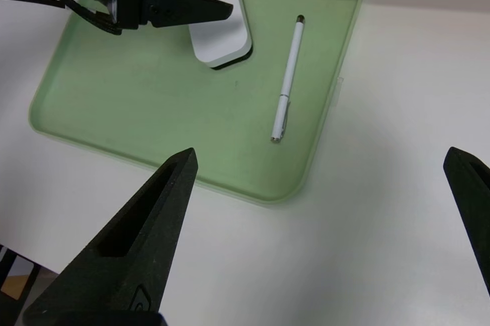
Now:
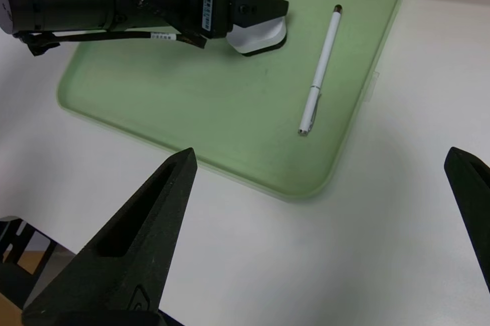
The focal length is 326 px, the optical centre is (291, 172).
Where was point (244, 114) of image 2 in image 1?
[218, 125]
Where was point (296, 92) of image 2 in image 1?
[266, 101]
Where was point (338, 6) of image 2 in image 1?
[300, 16]
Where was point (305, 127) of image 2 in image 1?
[277, 134]
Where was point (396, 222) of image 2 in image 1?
[368, 219]
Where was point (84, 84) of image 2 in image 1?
[56, 105]
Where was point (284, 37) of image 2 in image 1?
[250, 49]
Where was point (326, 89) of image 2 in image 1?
[294, 97]
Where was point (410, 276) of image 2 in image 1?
[384, 268]
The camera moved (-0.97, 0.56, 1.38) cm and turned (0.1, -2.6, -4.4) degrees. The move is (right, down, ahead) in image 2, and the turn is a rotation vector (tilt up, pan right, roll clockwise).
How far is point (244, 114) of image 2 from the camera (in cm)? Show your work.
In image 1: (218, 125)
Lens distortion: small
Without the rotation = (218, 125) rotated by (-0.1, 2.6, 4.4) degrees = (237, 121)
Parallax in x = 237 - 244 = -7 px, too small to triangulate
Depth by eye ~ 32.9 cm
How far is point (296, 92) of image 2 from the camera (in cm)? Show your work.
In image 1: (266, 101)
Lens distortion: small
Without the rotation = (266, 101) rotated by (-0.1, 2.6, 4.4) degrees = (286, 101)
Parallax in x = 286 - 296 = -10 px
Pixels from centre = 286 - 291 = -5 px
Depth = (focal length * move right - pixels from centre * move ahead) / parallax = (326 * (-0.97) - (-5) * 1.38) / (-10) = (-316.22 - (-6.9)) / (-10) = -309.32 / (-10) = 30.9 cm
